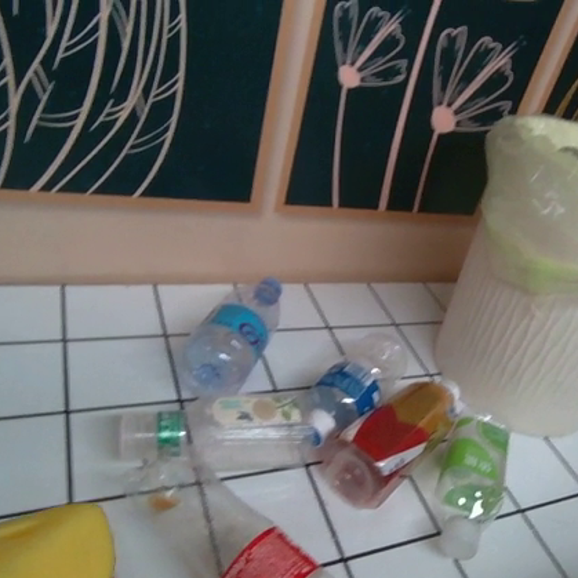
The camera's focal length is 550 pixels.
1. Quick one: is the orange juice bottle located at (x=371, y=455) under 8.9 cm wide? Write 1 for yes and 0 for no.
1
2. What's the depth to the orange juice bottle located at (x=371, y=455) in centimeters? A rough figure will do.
47 cm.
